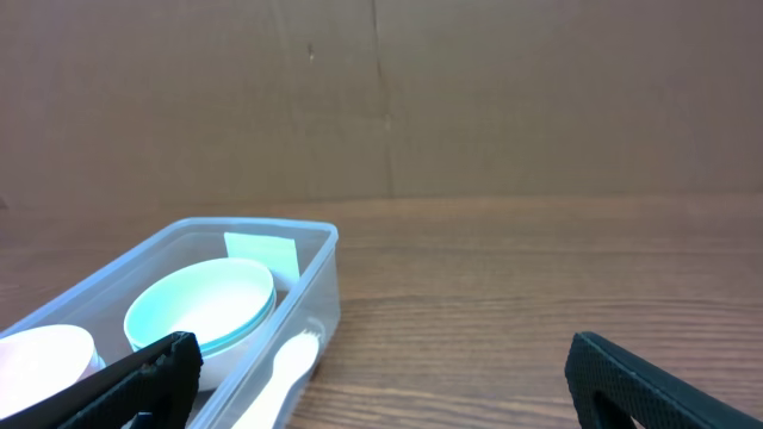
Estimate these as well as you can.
Relative to my fingers, the white fork at (295,358) is on my left.
The photo places the container at (91,308) at a depth of 0.306 m.
In the left-right direction, the container at (91,308) is displaced from the claw by 0.231 m left.
